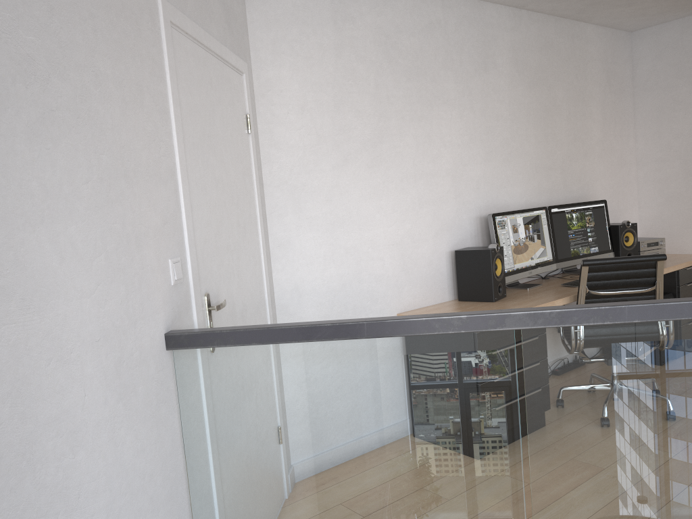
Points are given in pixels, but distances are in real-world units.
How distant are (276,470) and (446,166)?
2533 millimetres

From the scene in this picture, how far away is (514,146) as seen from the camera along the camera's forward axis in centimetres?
426

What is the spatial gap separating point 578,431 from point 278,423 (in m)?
0.85

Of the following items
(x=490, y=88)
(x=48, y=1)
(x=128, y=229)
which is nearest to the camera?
(x=48, y=1)

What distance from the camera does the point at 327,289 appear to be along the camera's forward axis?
3.27 metres

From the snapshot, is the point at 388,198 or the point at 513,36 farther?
the point at 513,36

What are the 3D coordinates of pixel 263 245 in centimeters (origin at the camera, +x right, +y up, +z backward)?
(-40, 7, -288)

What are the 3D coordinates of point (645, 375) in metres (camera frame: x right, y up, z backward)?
(0.81, -0.31, -1.62)

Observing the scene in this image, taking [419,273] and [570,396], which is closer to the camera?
[570,396]

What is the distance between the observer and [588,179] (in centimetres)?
487

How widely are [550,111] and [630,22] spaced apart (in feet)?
3.97

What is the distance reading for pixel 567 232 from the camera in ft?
14.6

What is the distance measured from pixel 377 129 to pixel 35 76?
7.89ft

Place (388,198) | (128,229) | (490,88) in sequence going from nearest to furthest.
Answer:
(128,229)
(388,198)
(490,88)

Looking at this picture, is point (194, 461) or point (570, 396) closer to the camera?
point (570, 396)

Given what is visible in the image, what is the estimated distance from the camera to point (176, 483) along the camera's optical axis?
176 centimetres

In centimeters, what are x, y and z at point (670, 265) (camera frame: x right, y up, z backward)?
(246, -5, -453)

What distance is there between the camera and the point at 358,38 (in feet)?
11.1

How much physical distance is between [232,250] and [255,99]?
0.93 m

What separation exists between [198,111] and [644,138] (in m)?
4.46

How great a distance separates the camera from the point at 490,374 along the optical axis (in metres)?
1.67

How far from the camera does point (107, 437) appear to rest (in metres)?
1.41

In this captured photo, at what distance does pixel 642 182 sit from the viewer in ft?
17.5
